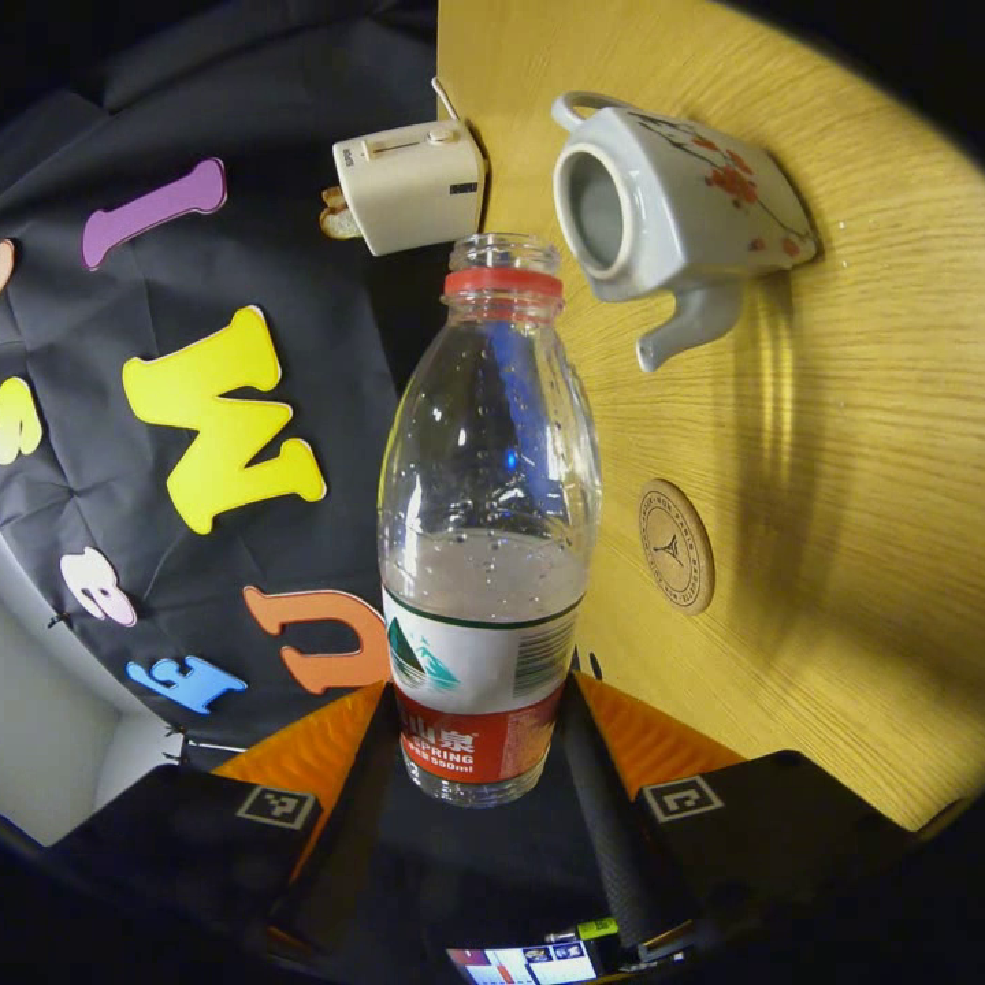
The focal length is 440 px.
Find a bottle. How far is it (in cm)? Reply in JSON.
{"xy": [489, 487], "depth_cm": 9.2}
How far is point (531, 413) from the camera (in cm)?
9.2
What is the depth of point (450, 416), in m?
0.09
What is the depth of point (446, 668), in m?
0.10
